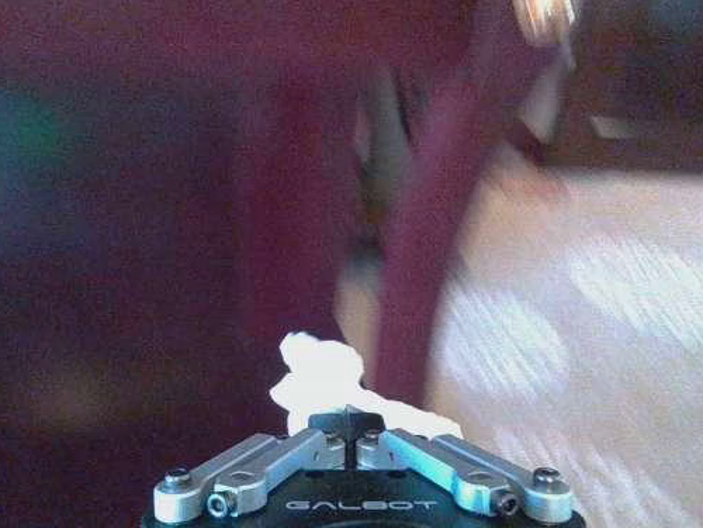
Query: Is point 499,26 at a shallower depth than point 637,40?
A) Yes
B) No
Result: A
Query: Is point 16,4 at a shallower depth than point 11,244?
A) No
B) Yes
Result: B
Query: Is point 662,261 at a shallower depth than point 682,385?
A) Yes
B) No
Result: B
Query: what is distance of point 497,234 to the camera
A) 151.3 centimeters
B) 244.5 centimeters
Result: A
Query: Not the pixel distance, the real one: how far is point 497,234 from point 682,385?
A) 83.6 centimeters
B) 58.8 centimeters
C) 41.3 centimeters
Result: B
